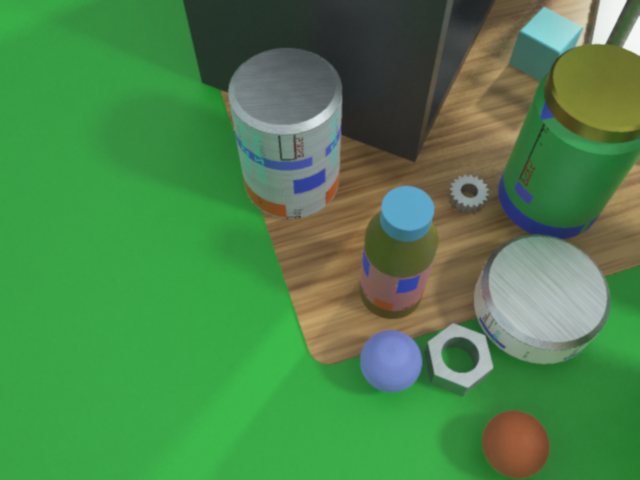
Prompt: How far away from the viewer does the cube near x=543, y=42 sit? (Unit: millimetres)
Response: 544 mm

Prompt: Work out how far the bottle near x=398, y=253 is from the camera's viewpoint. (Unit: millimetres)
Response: 392 mm

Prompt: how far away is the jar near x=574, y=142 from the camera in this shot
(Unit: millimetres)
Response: 402 mm

